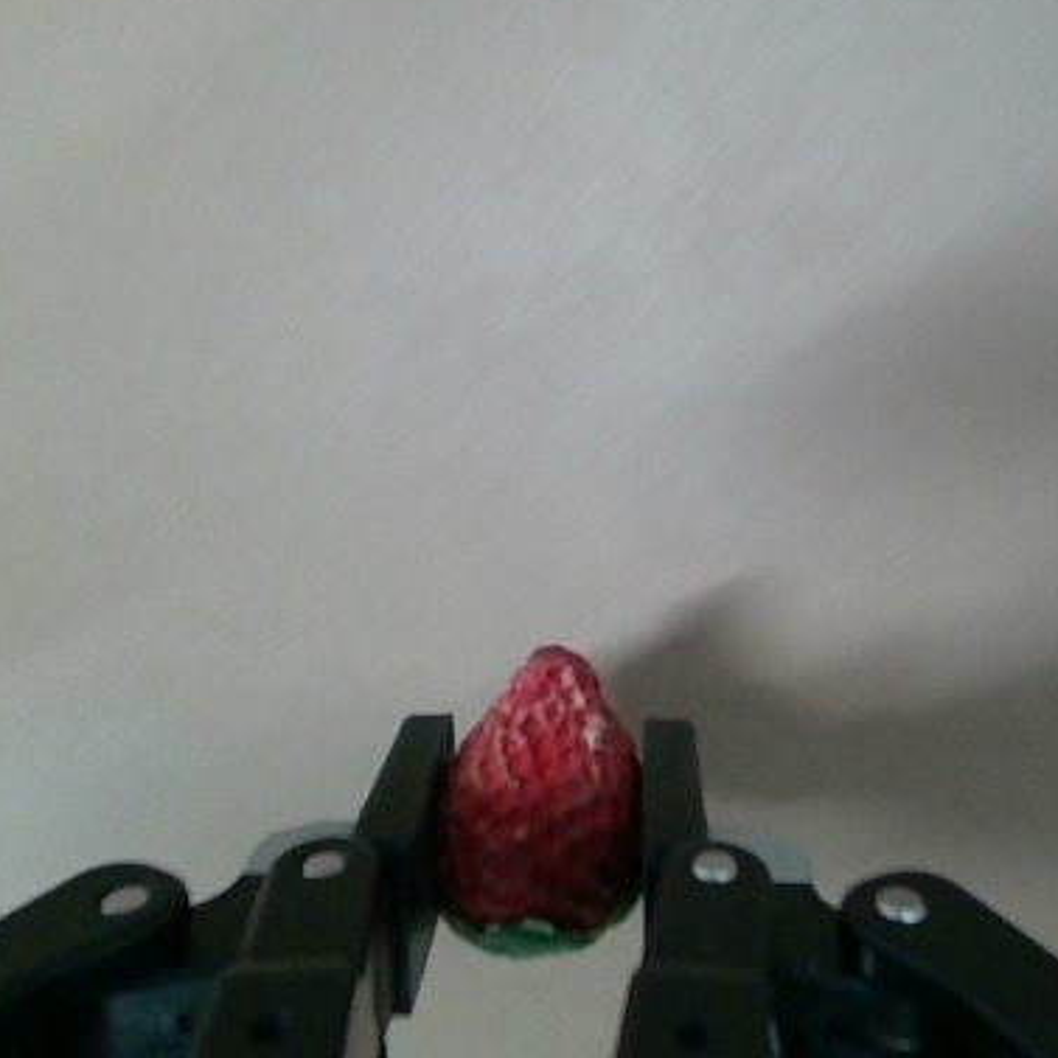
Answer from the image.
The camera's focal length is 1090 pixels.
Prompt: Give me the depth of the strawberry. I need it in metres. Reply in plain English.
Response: Along the camera's viewing axis, the strawberry is 0.129 m out.

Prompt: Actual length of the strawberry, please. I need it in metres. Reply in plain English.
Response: Measured along its longest side, the strawberry is about 0.036 m.

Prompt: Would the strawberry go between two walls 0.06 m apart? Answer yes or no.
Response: Yes.

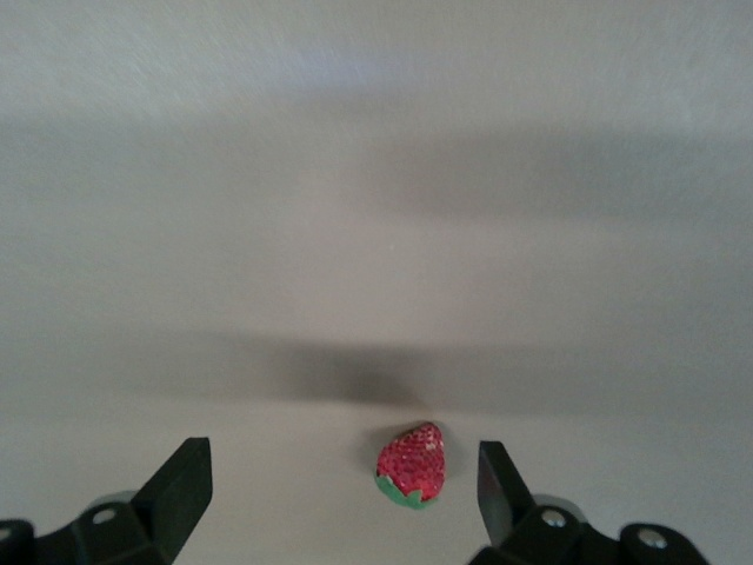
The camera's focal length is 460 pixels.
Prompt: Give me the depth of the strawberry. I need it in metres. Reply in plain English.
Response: Along the camera's viewing axis, the strawberry is 0.198 m out.

